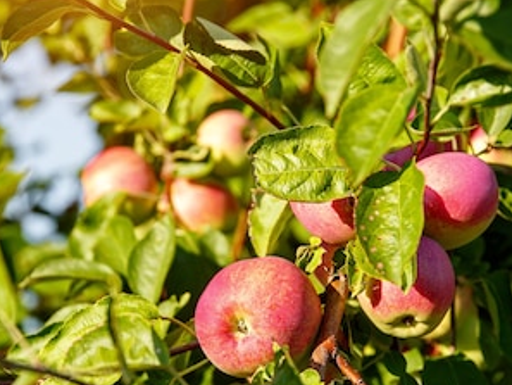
**Question:** need width of the ripe red apple at (256, 315)
**Answer:** approximately 7.2 cm

**Question:** Please report the distance between the lens and the ripe red apple at (256, 315).
**Answer:** approximately 72.6 cm

